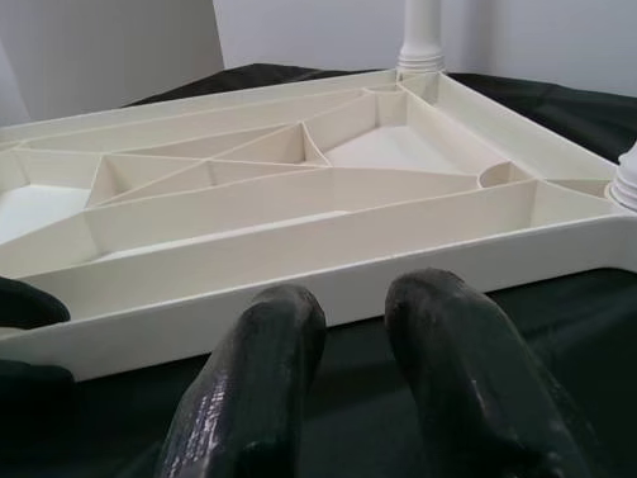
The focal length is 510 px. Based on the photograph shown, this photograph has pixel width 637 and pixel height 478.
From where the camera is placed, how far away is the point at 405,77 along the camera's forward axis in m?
0.585

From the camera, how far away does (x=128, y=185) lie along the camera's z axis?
0.415 meters

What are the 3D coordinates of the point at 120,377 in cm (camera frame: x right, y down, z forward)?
(-9.9, 6.9, 25.4)

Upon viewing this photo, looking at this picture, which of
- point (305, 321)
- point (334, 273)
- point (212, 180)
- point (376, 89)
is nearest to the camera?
point (305, 321)

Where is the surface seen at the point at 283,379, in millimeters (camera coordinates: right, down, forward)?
(-5, 18, 65)

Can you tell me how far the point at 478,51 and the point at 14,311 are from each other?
0.609 m

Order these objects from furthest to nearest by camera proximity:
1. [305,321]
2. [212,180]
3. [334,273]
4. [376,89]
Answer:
[376,89]
[212,180]
[334,273]
[305,321]

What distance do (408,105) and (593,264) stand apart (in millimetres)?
300

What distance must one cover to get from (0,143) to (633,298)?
1.749 feet

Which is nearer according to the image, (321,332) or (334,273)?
(321,332)

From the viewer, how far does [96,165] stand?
17.12 inches

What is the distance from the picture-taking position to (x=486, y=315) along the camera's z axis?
2.93 inches

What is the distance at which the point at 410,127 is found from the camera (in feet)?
1.756

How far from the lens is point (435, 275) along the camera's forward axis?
93 mm

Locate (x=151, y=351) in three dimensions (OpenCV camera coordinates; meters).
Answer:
(-0.082, 0.055, 0.248)

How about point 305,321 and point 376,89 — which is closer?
point 305,321

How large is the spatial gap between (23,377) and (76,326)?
0.099ft

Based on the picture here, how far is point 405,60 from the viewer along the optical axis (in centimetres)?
58.5

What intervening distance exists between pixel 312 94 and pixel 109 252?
276 mm

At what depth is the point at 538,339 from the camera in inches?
9.91

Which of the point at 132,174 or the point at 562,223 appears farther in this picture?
the point at 132,174

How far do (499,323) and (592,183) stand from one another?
0.279 m

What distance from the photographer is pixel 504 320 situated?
75 millimetres
